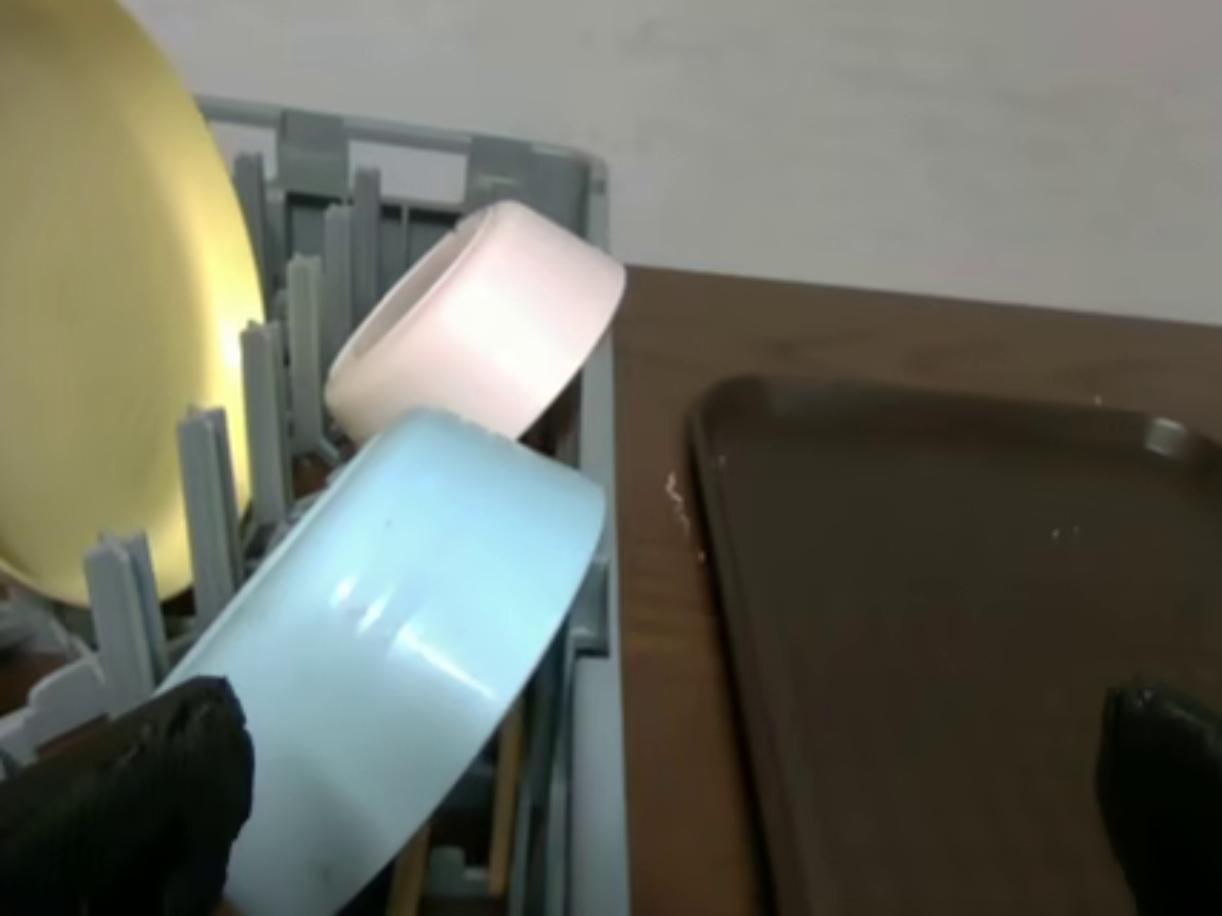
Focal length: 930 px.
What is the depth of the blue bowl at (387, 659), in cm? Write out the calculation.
Physical span ~ 5.3 cm
Edges: (258, 564), (481, 748)
Span in the image = sqrt((481 - 258)**2 + (748 - 564)**2) = 289 px
Distance from the camera = focal length * physical span / span in the image = 930 * 5.3 / 289 = 17.1 cm
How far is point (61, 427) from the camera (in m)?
0.265
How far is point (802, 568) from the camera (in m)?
0.373
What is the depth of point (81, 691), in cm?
25.2
